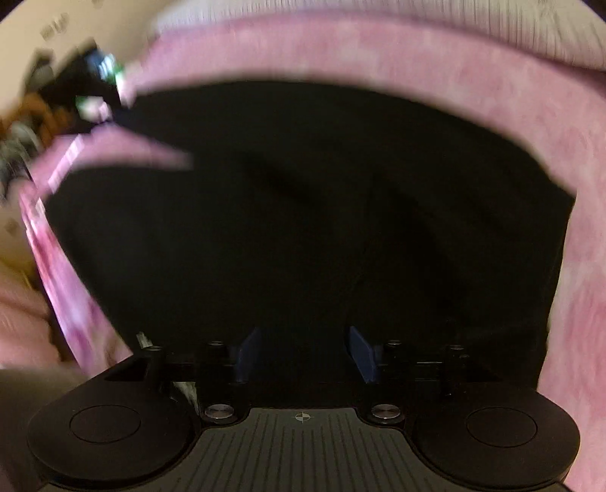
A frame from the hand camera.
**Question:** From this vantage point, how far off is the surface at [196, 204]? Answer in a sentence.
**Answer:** It's 28.9 cm away.

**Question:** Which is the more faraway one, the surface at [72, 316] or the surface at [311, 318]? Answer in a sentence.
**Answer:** The more distant is the surface at [72, 316].

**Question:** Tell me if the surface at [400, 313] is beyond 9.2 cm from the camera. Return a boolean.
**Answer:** true

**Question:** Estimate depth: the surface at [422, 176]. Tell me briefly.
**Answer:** 23.4 cm or so.

